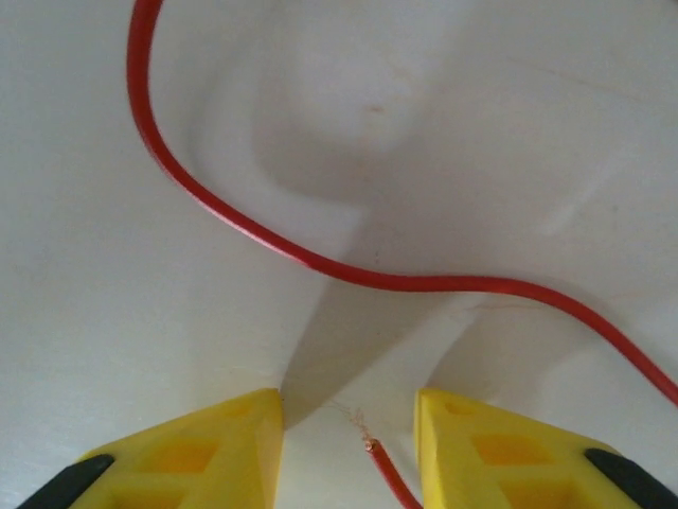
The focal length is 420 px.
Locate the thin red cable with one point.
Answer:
(350,278)

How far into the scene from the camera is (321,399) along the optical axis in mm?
93

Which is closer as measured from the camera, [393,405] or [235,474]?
[235,474]

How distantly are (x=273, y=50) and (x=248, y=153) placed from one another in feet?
0.064

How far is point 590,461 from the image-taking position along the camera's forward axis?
0.061 m

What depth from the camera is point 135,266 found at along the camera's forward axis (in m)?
0.086

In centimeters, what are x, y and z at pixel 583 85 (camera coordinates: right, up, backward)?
(4.7, 3.2, -7.9)

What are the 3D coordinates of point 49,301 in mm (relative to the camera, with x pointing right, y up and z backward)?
(-62, -10, -87)

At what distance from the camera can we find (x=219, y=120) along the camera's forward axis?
0.261ft

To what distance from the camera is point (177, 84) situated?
78 mm

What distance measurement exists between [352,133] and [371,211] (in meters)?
0.016

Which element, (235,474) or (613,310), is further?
(613,310)

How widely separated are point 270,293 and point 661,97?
8.6cm

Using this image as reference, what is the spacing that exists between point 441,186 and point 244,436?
0.059 metres

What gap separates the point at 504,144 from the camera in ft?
0.266

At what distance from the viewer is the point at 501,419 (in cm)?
7.4

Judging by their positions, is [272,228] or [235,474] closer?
[235,474]

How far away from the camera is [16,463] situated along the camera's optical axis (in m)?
0.096
